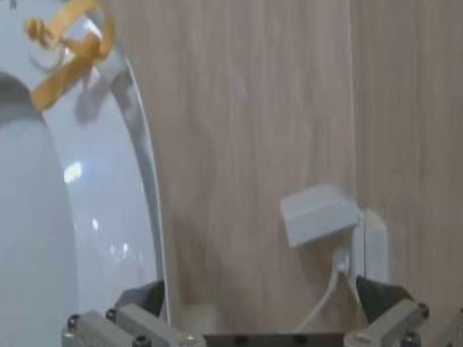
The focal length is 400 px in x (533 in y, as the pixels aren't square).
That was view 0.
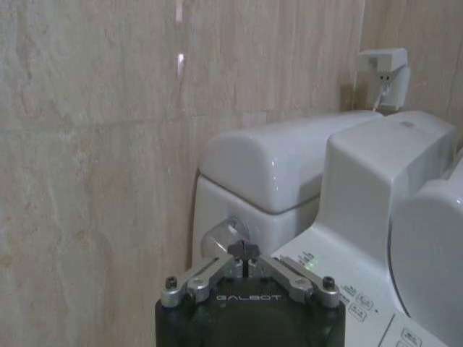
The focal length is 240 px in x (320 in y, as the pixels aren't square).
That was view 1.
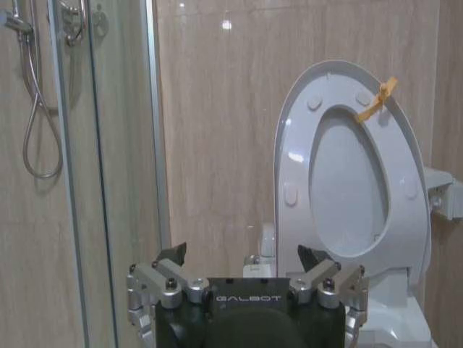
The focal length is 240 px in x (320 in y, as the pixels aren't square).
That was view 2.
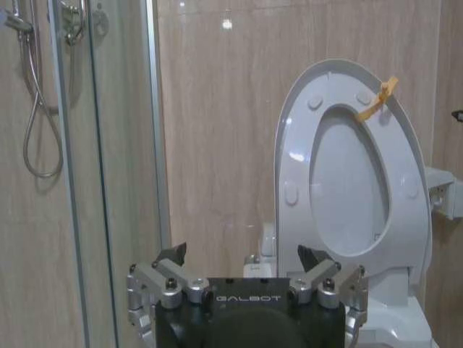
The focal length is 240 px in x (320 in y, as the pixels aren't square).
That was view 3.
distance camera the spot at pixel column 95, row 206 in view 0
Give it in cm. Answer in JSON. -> {"value_cm": 40.7}
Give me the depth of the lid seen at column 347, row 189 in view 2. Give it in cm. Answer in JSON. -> {"value_cm": 65.8}
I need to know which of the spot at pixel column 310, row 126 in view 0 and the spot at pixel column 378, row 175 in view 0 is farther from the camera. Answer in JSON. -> {"value": "spot at pixel column 310, row 126 in view 0"}
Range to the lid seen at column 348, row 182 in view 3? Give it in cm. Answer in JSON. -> {"value_cm": 65.7}
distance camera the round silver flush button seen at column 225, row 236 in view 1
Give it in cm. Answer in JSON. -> {"value_cm": 26.9}
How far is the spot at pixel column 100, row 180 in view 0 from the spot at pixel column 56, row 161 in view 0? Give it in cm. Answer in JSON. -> {"value_cm": 8.5}
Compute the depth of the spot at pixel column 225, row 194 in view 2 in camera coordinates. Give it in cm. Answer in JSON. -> {"value_cm": 95.9}
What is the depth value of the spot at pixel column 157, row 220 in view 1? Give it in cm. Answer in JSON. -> {"value_cm": 35.0}
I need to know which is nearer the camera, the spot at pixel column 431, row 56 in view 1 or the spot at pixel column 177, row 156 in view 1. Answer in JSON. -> {"value": "spot at pixel column 177, row 156 in view 1"}
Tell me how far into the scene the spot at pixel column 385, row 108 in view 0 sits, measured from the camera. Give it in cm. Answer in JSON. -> {"value_cm": 57.5}
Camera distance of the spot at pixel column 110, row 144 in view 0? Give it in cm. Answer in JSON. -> {"value_cm": 41.7}
